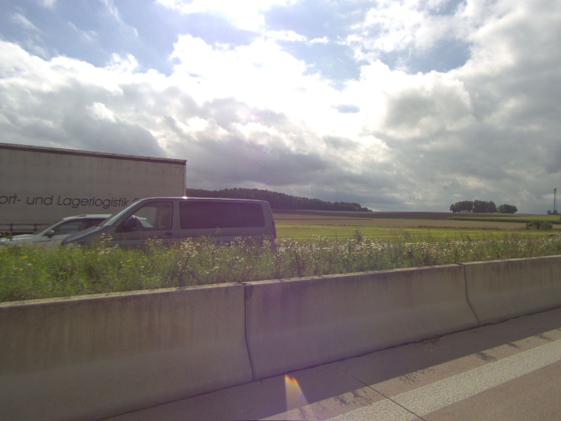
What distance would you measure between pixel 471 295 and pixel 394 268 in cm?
155

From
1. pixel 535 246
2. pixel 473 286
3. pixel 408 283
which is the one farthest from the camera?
pixel 535 246

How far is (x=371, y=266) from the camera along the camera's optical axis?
179 inches

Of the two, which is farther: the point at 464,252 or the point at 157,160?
the point at 157,160

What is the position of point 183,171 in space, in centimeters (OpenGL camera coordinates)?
(-407, 159, -1439)

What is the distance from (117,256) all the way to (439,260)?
4.41 m

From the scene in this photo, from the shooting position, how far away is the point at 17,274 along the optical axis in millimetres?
3287

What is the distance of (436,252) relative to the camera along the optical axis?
5.12 m

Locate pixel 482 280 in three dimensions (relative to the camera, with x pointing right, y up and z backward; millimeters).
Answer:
(3048, -1024, -5304)

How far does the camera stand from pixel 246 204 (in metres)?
8.31

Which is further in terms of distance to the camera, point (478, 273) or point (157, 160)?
point (157, 160)

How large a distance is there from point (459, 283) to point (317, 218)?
487cm

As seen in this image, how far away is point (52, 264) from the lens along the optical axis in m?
3.51

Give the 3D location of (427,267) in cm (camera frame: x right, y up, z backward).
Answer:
(197, -73, -471)

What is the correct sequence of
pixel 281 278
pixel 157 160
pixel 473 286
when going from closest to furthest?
pixel 281 278, pixel 473 286, pixel 157 160

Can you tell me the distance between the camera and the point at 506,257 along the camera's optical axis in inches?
229

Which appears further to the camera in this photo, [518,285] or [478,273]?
[518,285]

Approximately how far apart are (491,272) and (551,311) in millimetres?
1269

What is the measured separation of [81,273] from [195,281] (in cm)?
104

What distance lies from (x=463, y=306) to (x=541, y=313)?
1.72m

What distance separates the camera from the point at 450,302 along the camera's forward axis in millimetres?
4835

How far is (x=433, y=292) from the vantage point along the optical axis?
4693 millimetres

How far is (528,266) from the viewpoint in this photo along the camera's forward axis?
6.08m
